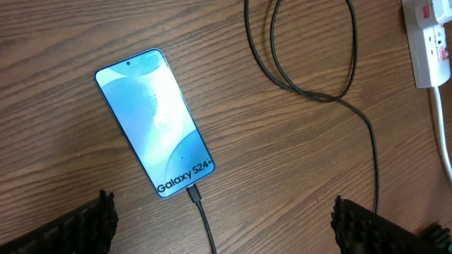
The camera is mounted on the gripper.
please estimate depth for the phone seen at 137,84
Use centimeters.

Close to 24.5 cm.

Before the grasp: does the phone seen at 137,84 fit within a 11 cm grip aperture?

Yes

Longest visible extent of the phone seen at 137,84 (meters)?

Probably 0.157 m.

